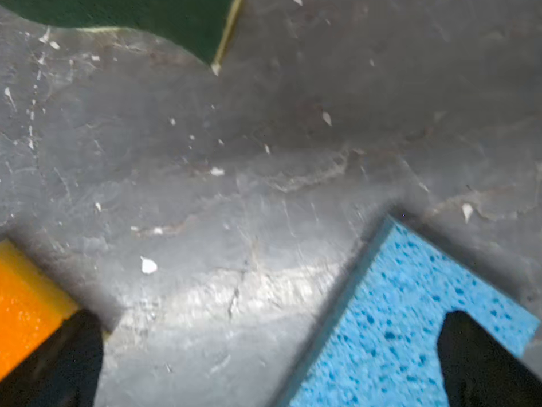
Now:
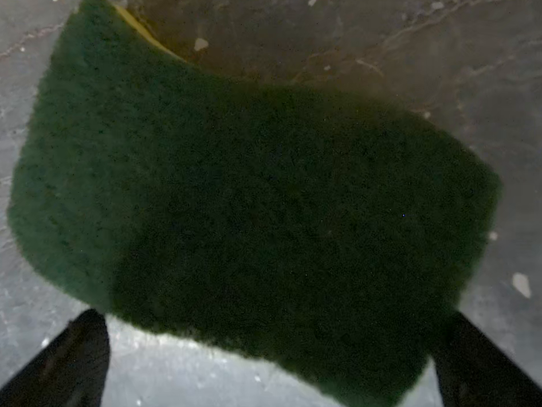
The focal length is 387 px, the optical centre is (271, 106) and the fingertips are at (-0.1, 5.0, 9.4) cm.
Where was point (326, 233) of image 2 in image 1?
out of view
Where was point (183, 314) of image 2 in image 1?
[92, 5]
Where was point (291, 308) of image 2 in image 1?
out of view
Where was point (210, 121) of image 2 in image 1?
out of view
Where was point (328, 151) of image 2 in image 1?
out of view
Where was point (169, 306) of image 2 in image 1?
[83, 3]
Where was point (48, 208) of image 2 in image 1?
out of view
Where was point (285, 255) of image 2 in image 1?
out of view
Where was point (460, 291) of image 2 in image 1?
out of view
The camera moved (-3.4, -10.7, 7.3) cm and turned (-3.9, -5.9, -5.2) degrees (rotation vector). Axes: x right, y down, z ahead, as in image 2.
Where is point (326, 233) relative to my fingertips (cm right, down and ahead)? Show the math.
Same point in image 1: out of view, so can't triangulate
Depth by eye ≈ 8.9 cm
Right of the camera ≈ 1.3 cm
Down from the camera ≈ 2.7 cm
Offset = (right, down, depth) − fingertips = (1.3, 2.7, 8.9) − (-0.1, 5.0, 9.4) = (1.4, -2.3, -0.5) cm
If I closed now, would that point be between the fingertips? no
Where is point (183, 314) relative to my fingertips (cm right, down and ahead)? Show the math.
Same point in image 1: (92, 5)
Lens distortion: small
With the camera's turn undone = (92, 5) rotated by (3.9, 5.9, 5.2) degrees = (146, -33)
Parallax in y = -33 − 314 = -347 px
Pixels from centre = -33 − 106 = -139 px
Depth = (focal length × move down − pixels from centre × move ahead) ÷ parallax = (387 × (-10.7) − (-139) × 7.3) ÷ (-347) = (-4140.9 − (-1014.7)) ÷ (-347) = -3126.2 ÷ (-347) = 9.0 cm
Right of the camera ≈ -2.0 cm
Down from the camera ≈ 4.5 cm
Offset = (right, down, depth) − fingertips = (-2.0, 4.5, 9.0) − (-0.1, 5.0, 9.4) = (-1.9, -0.5, -0.4) cm
If I closed now, would that point be between the fingertips? yes
